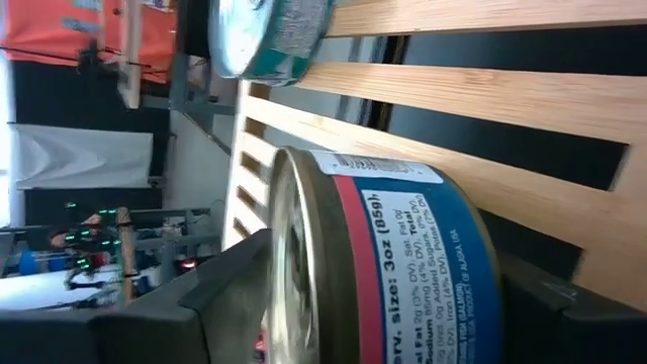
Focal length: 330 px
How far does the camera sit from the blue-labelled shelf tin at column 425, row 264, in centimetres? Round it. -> 7 cm.
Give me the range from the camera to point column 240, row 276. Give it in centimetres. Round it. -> 7 cm.
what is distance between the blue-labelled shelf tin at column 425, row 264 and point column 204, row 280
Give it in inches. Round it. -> 2 in.
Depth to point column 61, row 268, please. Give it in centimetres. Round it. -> 404 cm.
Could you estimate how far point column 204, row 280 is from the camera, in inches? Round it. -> 3 in.
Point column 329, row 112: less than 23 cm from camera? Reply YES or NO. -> YES.
